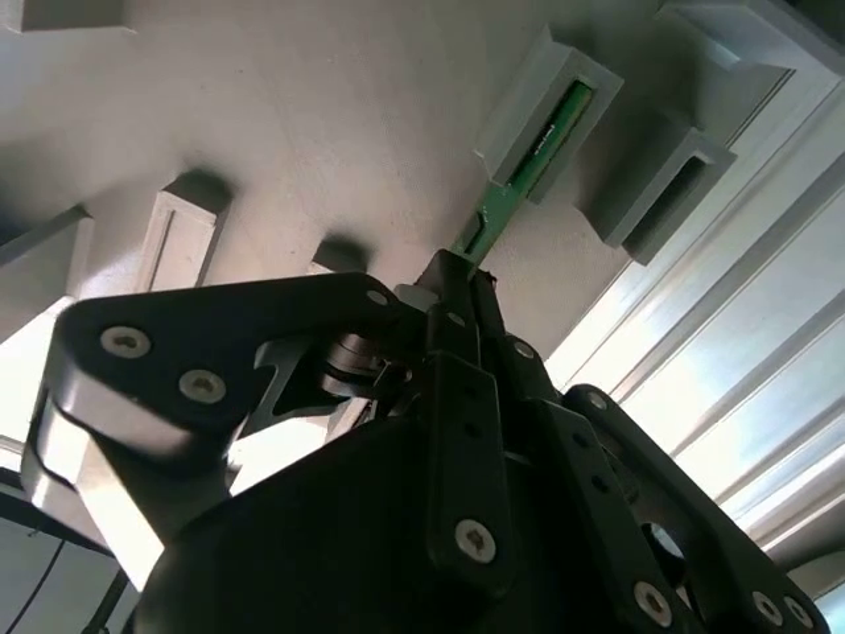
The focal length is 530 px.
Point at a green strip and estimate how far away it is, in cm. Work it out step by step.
Location: (499, 204)
Edges: (463, 255), (583, 84)
Span in pixels = √((583 - 463)² + (255 - 84)²) = 209 px
True span ≈ 5.5 cm
Distance from the camera = focal length · true span / span in pixels = 530 · 5.5 / 209 = 13.9 cm
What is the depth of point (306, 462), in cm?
7.5
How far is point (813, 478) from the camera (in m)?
0.227
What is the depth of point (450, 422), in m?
0.083
